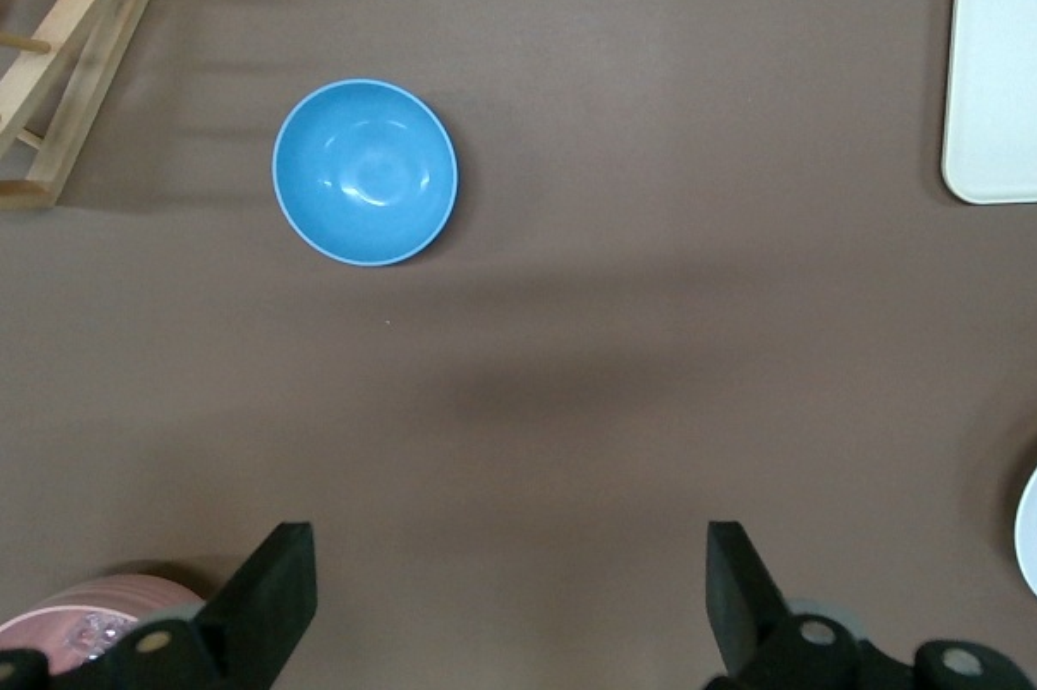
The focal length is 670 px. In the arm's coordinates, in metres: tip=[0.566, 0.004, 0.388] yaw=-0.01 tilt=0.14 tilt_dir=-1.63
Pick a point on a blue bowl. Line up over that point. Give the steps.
Blue bowl: pixel (364, 167)
Where the gripper would land: (545, 252)
Error right in the image ≈ -0.139 m
Error up in the image ≈ 0.073 m
Image right, in the arm's axes = (cos(yaw), sin(yaw)) = (cos(-0.01), sin(-0.01)) = (1.000, -0.010)
Image up, in the arm's axes = (-sin(yaw), cos(yaw)) = (0.010, 1.000)
Move = error right * image right + error up * image up = -0.139 * (1.000, -0.010) + 0.073 * (0.010, 1.000) = (-0.138, 0.074) m
New position = tip + move = (0.566, 0.004) + (-0.138, 0.074) = (0.428, 0.078) m
Distance to move = sqrt((-0.138)^2 + 0.074^2) = 0.157 m
Lined up before the move (within 0.02 m)? 0.157 >= 0.02, so no
